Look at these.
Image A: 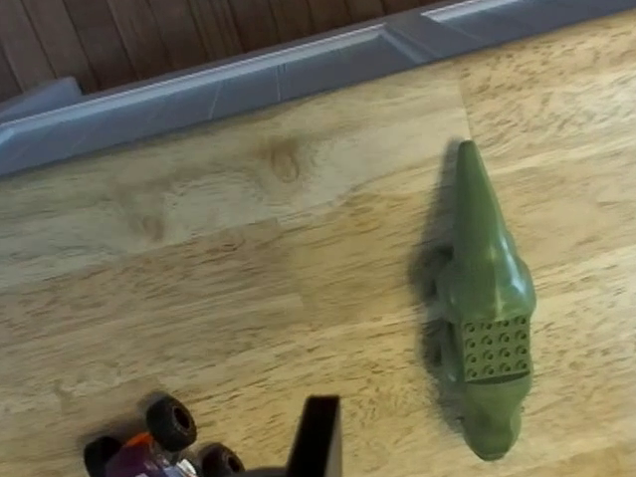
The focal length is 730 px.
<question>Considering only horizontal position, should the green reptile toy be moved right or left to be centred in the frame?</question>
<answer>Left</answer>
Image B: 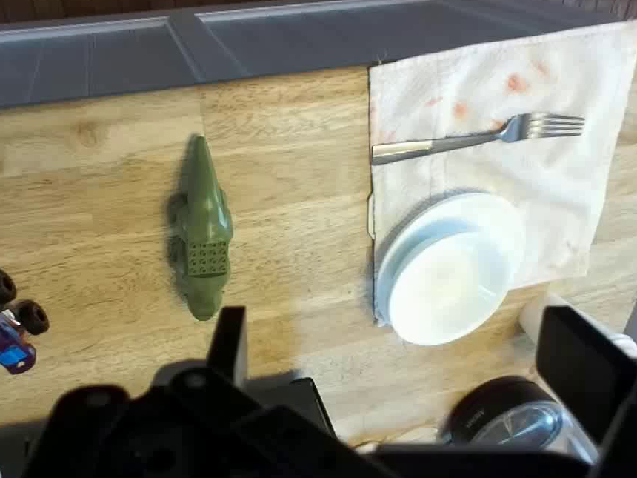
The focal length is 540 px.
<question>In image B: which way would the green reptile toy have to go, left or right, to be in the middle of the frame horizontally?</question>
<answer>Right</answer>
